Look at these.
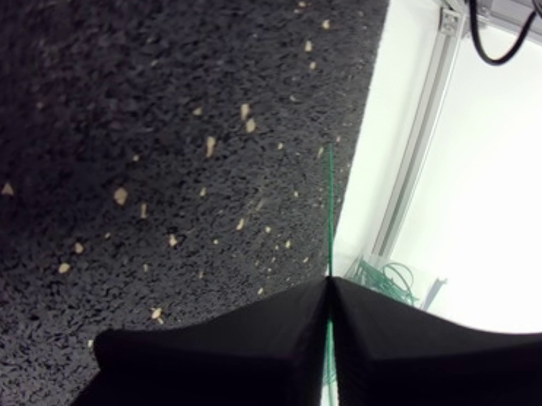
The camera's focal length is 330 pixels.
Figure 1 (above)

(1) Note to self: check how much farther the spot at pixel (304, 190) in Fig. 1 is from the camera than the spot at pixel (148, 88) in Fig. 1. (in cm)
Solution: approximately 12.5 centimetres
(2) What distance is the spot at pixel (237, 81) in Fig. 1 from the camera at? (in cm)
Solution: approximately 11.4 centimetres
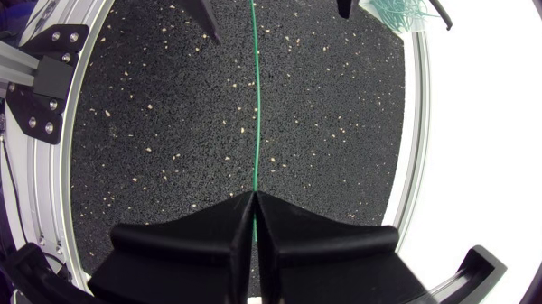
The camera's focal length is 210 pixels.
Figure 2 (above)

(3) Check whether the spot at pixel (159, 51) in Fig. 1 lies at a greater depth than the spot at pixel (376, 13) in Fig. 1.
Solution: no
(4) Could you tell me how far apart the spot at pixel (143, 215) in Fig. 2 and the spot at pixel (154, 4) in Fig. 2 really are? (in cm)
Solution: approximately 29.1 centimetres
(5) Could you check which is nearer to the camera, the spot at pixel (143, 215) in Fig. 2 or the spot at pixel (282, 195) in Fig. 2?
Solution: the spot at pixel (143, 215) in Fig. 2
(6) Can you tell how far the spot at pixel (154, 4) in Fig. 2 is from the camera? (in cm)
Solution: approximately 19.4 centimetres
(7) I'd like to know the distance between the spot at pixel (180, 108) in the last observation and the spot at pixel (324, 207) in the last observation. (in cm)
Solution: approximately 26.9 centimetres
